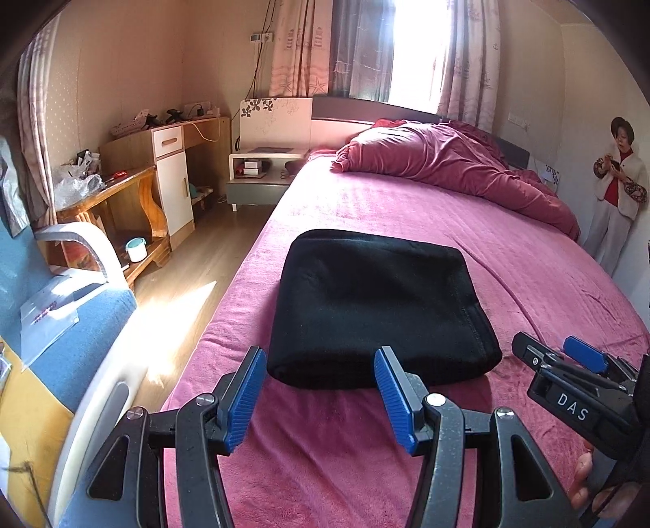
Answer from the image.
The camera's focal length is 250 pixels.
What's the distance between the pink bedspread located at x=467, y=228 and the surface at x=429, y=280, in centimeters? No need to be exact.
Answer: 49 centimeters
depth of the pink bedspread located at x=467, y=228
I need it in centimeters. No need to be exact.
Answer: 67 centimeters
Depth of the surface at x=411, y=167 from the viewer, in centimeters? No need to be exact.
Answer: 100 centimeters
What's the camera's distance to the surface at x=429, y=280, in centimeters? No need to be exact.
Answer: 32 centimeters
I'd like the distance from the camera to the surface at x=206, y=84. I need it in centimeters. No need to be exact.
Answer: 143 centimeters
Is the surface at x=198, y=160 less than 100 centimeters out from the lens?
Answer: nope
